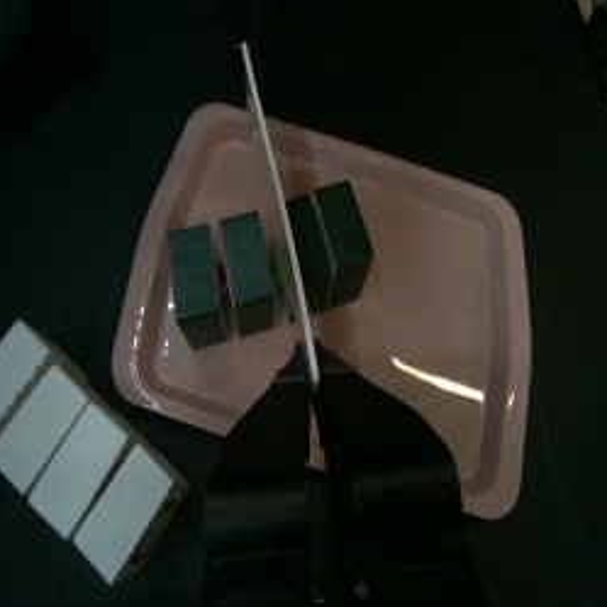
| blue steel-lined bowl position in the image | Not in the image |
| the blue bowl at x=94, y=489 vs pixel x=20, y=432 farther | No blue bowl in this image |
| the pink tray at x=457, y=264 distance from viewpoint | 25 cm |
